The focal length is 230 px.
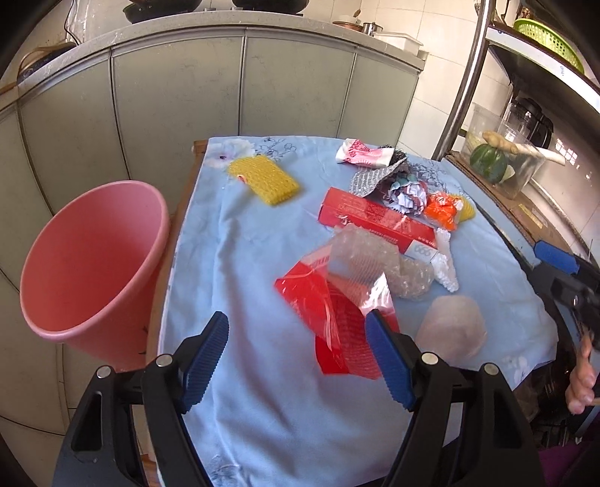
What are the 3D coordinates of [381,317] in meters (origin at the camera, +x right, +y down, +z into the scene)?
(0.039, 0.030, 0.102)

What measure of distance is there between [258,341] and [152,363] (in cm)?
9.4

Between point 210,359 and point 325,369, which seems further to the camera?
point 325,369

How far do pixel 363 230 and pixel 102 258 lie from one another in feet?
1.22

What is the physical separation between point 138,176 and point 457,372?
33.90 inches

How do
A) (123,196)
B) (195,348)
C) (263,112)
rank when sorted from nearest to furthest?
(195,348)
(123,196)
(263,112)

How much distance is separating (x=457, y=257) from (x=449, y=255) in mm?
34

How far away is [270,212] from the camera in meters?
0.25

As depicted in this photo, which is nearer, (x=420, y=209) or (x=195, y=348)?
(x=195, y=348)

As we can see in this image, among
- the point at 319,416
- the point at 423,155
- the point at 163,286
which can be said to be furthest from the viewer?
the point at 423,155

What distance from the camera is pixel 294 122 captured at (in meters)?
0.73

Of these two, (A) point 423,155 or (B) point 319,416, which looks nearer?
(B) point 319,416

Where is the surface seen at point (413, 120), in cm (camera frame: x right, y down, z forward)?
(53.6, -62.8, 85.6)

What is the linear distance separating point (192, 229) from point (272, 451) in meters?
0.20

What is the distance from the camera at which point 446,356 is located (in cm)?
13.1

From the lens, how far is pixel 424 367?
67 millimetres

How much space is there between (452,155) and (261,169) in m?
0.48

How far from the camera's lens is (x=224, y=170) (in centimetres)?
28.7

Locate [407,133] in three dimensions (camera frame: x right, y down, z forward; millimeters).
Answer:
(524, -586, 916)

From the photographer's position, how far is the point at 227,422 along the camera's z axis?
0.11m

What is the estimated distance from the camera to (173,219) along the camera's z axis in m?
0.21

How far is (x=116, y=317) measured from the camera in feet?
0.44

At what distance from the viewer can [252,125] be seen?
67.5cm
